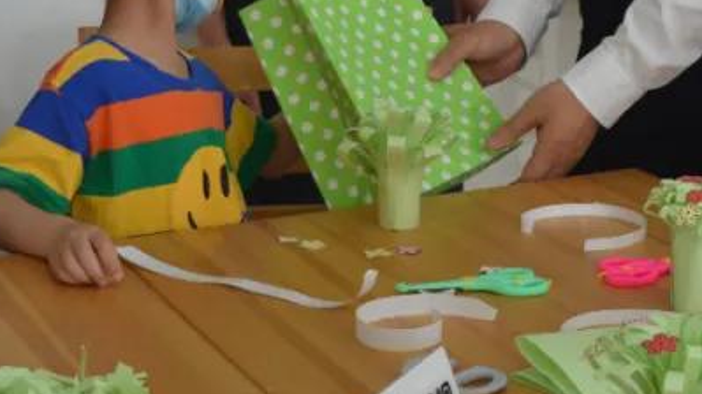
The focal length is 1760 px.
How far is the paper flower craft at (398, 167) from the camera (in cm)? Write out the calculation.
Opposite edges: (391, 104), (391, 231)
True span across the view ≈ 13.6 cm
Span in pixels = 231 - 104 = 127 px
Distance = focal length · true span / span in pixels = 1760 · 13.6 / 127 = 188.5 cm
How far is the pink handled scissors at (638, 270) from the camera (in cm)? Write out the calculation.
Opposite edges: (598, 272), (669, 272)
True span across the view ≈ 7.0 cm
Span in pixels = 669 - 598 = 71 px
Distance = focal length · true span / span in pixels = 1760 · 7.0 / 71 = 173.5 cm
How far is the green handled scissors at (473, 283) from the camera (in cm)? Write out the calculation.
Opposite edges: (398, 283), (551, 282)
True span across the view ≈ 14.5 cm
Span in pixels = √((551 - 398)² + (283 - 282)²) = 153 px
Distance = focal length · true span / span in pixels = 1760 · 14.5 / 153 = 166.8 cm
